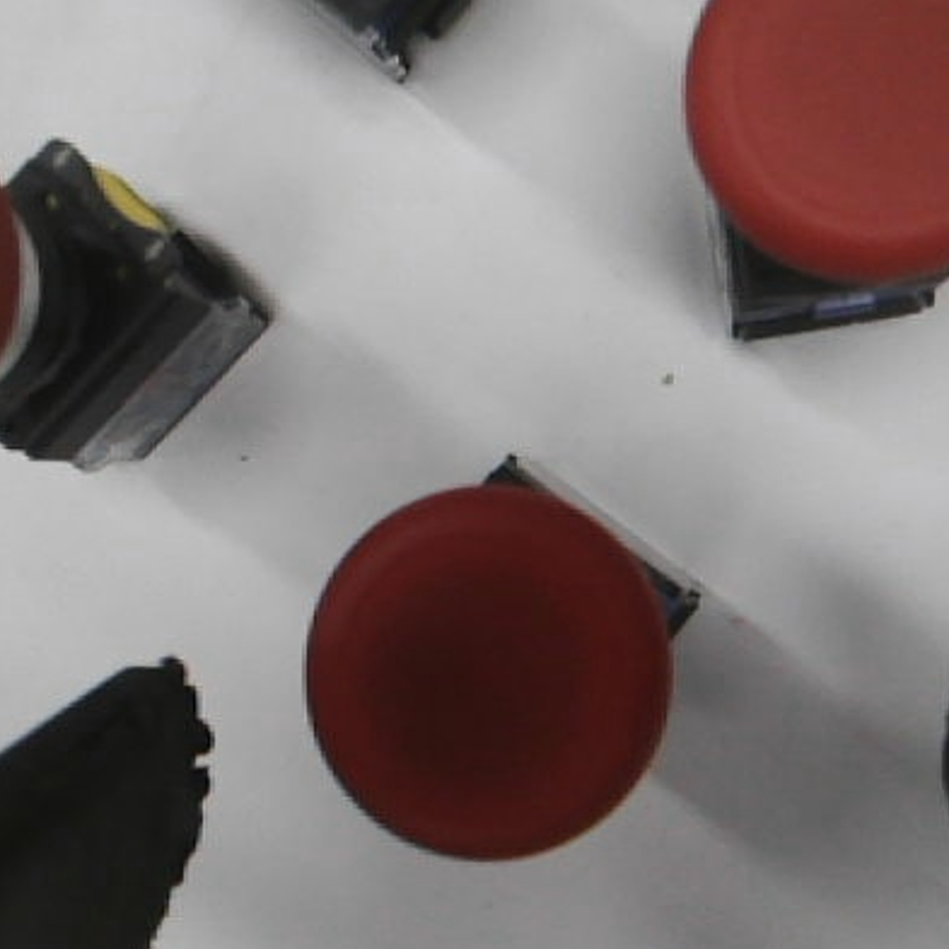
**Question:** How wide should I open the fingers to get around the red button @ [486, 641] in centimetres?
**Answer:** 3.8 centimeters

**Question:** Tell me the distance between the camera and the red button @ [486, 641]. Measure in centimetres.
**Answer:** 12.2 centimeters

